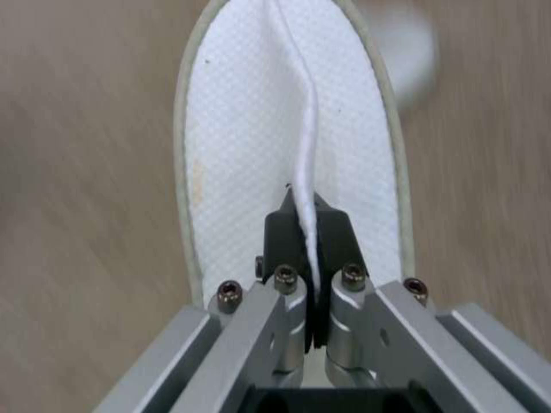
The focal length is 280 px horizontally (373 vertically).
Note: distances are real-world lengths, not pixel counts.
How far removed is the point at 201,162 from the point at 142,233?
6.16 inches

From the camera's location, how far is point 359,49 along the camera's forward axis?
183 mm

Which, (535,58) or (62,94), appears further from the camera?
(62,94)

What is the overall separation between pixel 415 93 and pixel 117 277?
36.7cm

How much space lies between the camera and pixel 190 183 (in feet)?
0.572

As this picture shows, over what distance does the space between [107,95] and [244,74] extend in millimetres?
301

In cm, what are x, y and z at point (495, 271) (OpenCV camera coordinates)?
(19.5, 4.3, 24.2)

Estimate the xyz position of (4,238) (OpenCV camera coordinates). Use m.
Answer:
(-0.306, 0.026, 0.308)

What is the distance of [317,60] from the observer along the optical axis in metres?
0.179

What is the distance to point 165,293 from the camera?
0.867 ft

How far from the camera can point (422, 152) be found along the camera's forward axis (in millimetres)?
297

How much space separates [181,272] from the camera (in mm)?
272

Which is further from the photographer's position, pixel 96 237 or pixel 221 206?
pixel 96 237

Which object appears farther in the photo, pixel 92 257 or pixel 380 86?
pixel 92 257

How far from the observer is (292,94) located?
15.9cm

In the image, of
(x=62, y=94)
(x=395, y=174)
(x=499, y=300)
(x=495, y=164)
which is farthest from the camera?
(x=62, y=94)

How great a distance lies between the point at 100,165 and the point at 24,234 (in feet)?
0.312

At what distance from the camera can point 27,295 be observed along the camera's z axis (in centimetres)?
27.7

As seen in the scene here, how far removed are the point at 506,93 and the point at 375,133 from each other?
25.9cm

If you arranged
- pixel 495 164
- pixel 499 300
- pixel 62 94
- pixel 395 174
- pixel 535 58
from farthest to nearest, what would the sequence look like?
1. pixel 62 94
2. pixel 535 58
3. pixel 495 164
4. pixel 499 300
5. pixel 395 174

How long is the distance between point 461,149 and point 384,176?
0.186 meters

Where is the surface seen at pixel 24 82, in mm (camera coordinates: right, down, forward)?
(-380, -141, 412)

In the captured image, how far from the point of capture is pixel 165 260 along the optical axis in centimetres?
27.8
